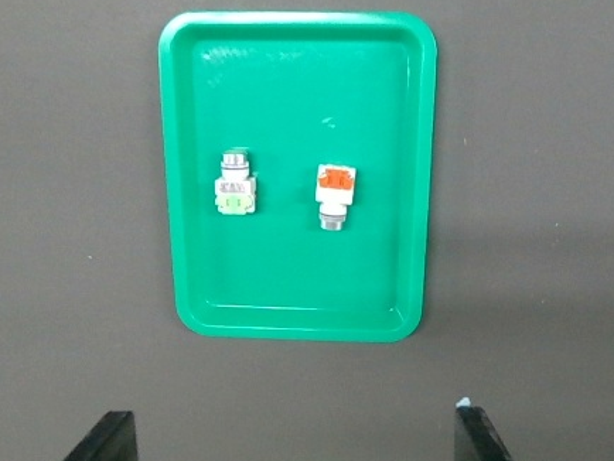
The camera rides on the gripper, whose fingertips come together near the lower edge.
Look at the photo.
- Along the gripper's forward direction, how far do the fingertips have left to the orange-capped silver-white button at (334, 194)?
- Roughly 16.0 inches ahead of the tips.
